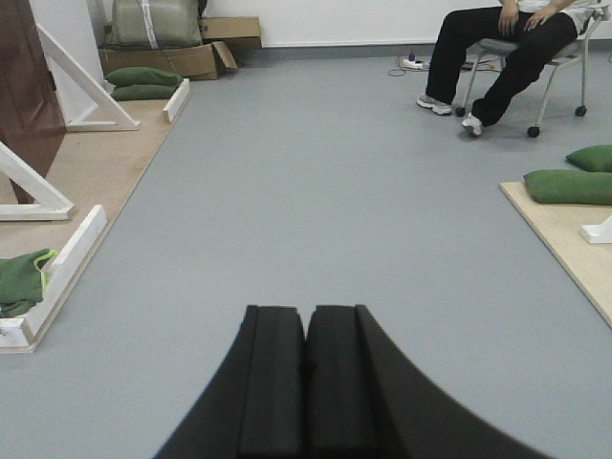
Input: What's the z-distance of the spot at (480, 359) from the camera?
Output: Approximately 126.4 cm.
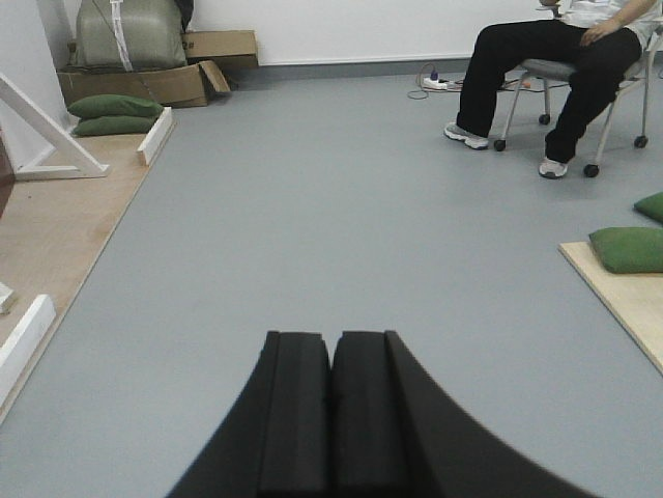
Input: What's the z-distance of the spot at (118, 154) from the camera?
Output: Approximately 259.3 cm.
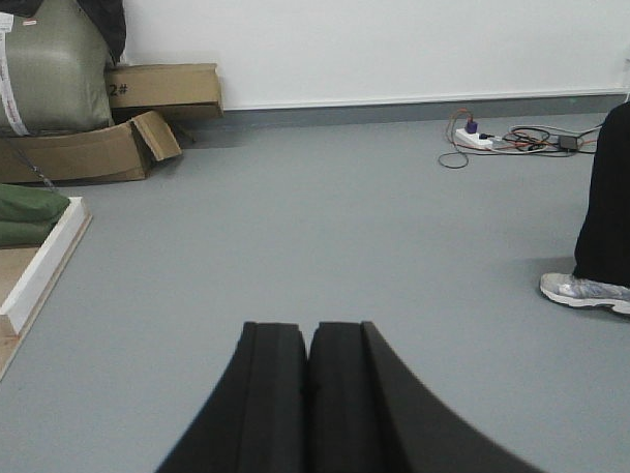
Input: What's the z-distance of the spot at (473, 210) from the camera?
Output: Approximately 196.5 cm.
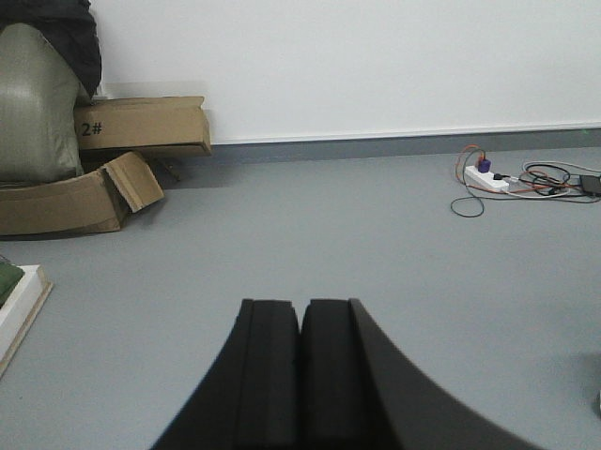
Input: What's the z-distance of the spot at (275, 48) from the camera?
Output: Approximately 202.0 cm.
